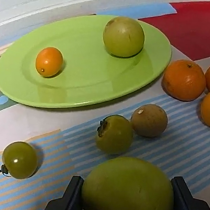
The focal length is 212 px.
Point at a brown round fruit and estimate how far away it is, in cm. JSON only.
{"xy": [149, 120], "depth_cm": 15.9}
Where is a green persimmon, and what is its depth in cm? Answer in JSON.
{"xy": [114, 133], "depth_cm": 14.8}
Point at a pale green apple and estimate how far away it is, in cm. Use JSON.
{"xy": [123, 36], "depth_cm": 21.8}
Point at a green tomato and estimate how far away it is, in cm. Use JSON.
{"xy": [20, 159], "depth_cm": 13.4}
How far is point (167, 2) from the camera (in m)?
0.371
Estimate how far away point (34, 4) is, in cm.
28.6
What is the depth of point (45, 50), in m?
0.208
